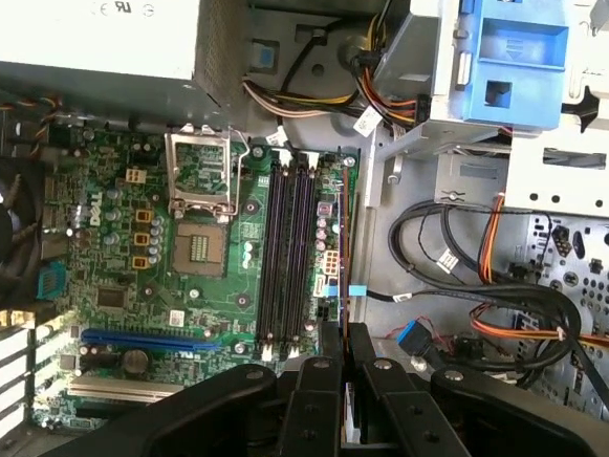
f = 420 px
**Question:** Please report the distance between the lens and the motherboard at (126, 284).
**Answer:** approx. 32.6 centimetres

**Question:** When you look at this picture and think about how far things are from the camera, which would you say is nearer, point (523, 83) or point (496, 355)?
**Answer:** point (523, 83)

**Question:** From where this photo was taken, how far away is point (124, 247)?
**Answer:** approx. 32.9 centimetres

